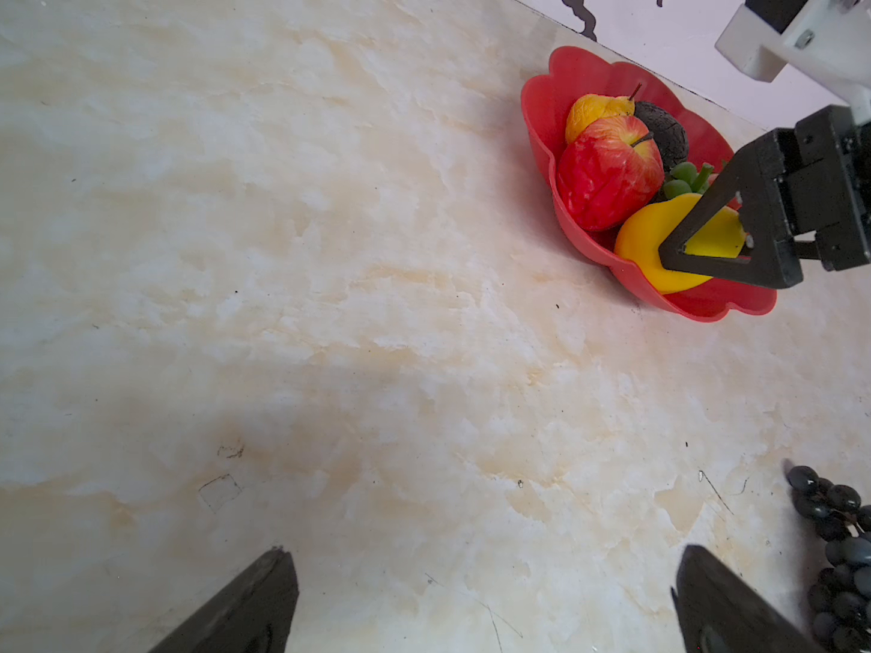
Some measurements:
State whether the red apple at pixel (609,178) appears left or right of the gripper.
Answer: Right.
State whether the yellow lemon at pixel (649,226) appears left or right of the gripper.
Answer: Right.
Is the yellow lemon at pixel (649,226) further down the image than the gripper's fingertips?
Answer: No.
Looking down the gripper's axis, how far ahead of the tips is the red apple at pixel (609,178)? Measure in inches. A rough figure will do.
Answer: 9 in.
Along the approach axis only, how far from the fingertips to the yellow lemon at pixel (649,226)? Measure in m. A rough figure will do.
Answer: 0.21 m.
